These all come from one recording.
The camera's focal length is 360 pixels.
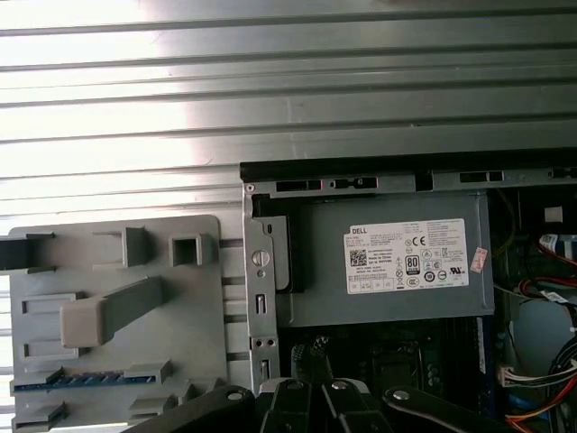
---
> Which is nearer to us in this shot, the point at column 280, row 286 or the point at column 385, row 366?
point at column 280, row 286
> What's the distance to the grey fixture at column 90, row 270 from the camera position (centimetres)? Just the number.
36.6
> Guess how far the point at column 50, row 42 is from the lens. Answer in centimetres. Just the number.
38.0
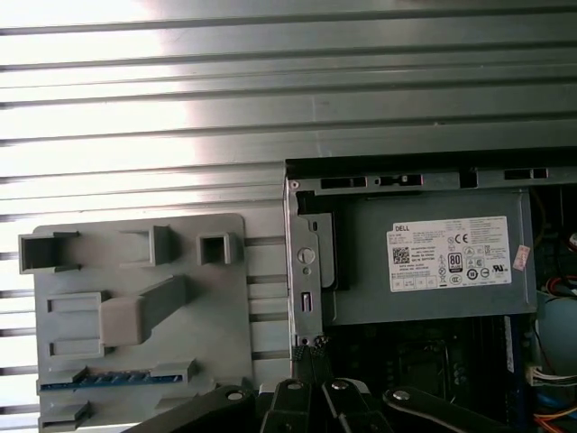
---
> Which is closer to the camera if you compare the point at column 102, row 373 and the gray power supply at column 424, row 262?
gray power supply at column 424, row 262
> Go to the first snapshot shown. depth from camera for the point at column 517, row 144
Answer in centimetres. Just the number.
38.4
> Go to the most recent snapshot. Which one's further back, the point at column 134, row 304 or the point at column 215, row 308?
point at column 215, row 308
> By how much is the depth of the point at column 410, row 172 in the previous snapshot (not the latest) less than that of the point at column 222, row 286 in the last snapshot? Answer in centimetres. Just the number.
15.4
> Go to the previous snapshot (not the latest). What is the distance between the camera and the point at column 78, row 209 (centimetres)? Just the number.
37.5
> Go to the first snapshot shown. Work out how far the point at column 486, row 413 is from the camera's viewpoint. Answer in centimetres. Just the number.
33.9
